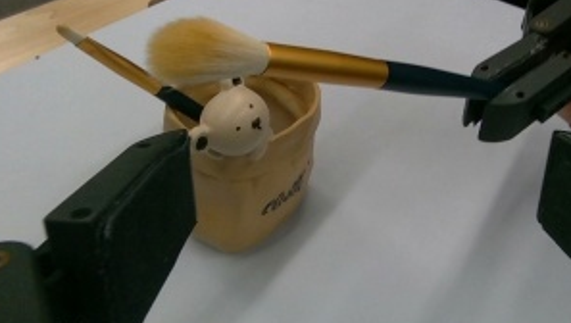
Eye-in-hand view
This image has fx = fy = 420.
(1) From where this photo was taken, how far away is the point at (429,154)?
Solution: 29.1 cm
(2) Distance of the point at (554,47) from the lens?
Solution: 15.8 cm
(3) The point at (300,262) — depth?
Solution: 23.2 cm
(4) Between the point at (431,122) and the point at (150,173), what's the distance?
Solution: 27.3 cm
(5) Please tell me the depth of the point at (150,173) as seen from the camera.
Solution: 8.3 cm
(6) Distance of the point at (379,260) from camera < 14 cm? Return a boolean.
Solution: false
